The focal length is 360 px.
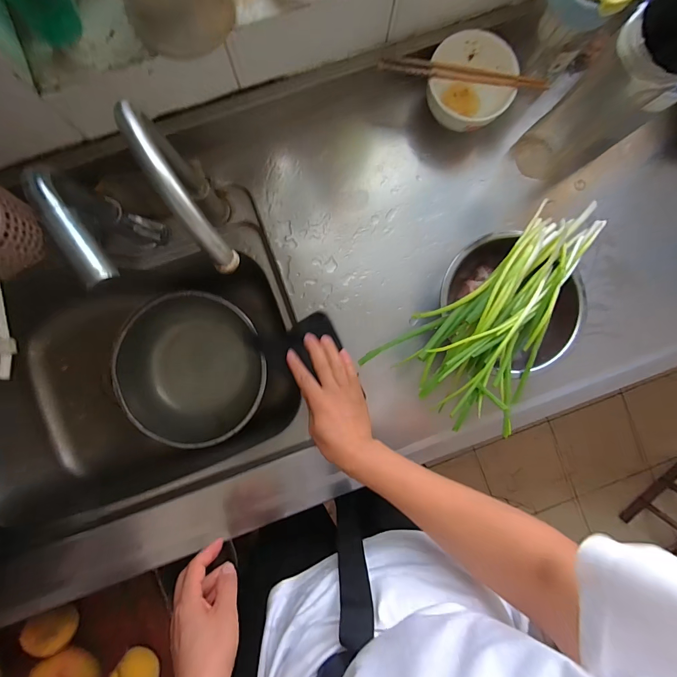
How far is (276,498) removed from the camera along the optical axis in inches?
21.99

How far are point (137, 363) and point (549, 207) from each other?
70.9cm

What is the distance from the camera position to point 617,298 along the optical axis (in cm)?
52.9

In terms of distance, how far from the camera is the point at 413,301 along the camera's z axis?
51.0 cm

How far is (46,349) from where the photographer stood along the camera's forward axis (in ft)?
2.126

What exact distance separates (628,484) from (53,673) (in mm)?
1621

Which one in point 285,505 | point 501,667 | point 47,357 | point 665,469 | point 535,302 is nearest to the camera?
point 501,667

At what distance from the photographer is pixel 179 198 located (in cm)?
25.0

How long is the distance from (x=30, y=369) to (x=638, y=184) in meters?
1.037

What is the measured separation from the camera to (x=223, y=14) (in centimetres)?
35.8

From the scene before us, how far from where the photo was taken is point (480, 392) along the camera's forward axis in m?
0.426

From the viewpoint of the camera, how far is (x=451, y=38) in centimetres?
47.1

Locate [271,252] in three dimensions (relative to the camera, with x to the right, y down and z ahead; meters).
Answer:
(-0.097, -0.124, 0.511)

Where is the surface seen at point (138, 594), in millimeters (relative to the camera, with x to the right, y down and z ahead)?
(-340, 435, 603)

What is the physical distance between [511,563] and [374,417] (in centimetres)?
27.3

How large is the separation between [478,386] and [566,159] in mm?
371

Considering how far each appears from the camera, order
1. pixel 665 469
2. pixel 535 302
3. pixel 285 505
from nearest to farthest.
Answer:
pixel 535 302 → pixel 285 505 → pixel 665 469

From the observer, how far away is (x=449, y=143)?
0.569 meters

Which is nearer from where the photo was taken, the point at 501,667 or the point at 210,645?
the point at 501,667

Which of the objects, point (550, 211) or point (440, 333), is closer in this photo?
point (440, 333)

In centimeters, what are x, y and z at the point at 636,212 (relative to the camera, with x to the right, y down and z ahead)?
(43.2, -18.2, 51.6)

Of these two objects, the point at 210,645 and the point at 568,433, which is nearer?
the point at 210,645

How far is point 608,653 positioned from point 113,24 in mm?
645
